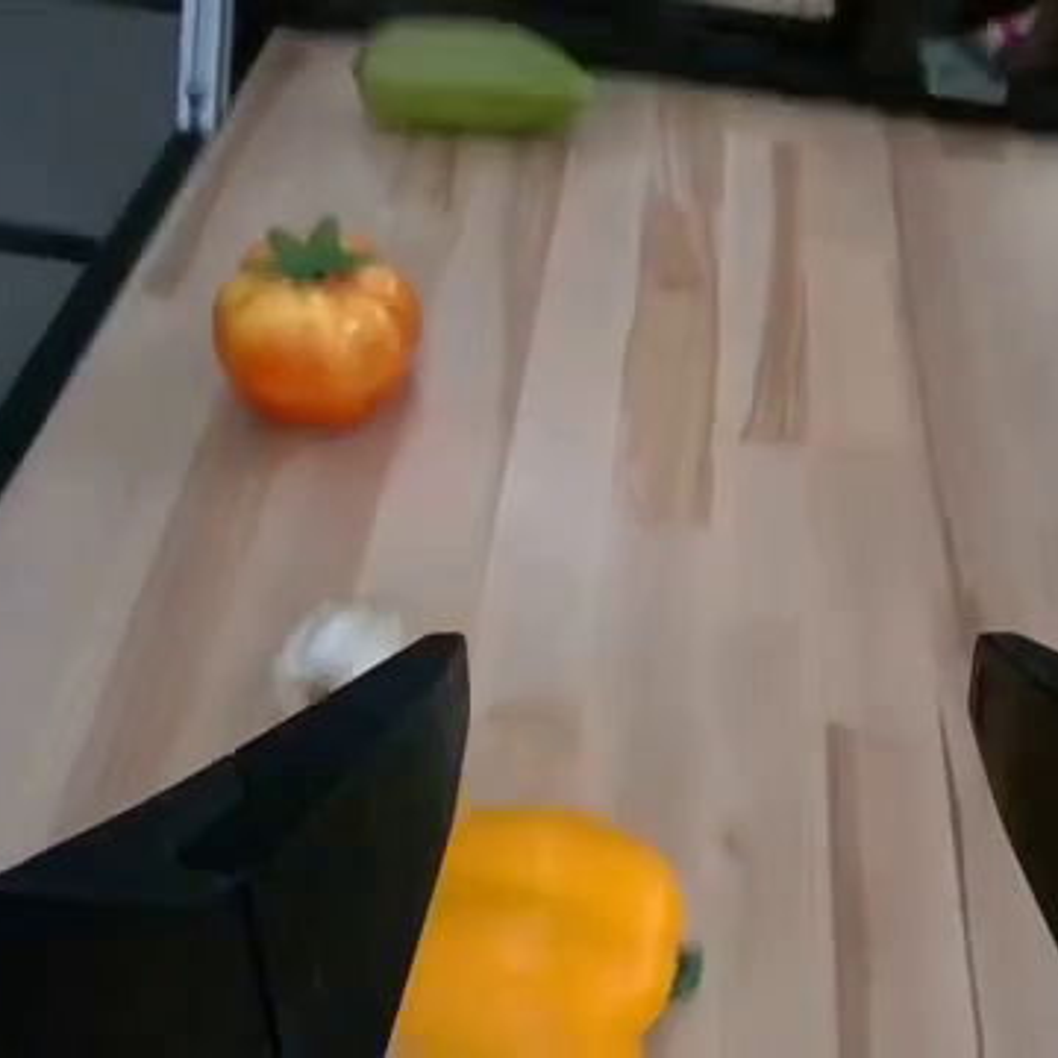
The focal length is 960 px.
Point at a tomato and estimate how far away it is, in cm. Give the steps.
Position in the image: (315, 307)
Edge pixels: (245, 261), (384, 400)
Span in pixels = √((384 - 245)² + (400 - 261)²) = 197 px
True span ≈ 7.4 cm
Distance = focal length × true span / span in pixels = 960 × 7.4 / 197 = 36.1 cm
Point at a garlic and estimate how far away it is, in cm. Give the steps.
Position in the image: (348, 636)
Edge pixels: (273, 681), (383, 613)
Span in pixels = √((383 - 273)² + (681 - 613)²) = 129 px
True span ≈ 3.9 cm
Distance = focal length × true span / span in pixels = 960 × 3.9 / 129 = 29.0 cm
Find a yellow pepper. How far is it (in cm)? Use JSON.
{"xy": [556, 959], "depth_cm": 23.0}
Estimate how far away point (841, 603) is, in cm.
38.2
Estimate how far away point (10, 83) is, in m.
1.889
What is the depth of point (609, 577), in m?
0.376
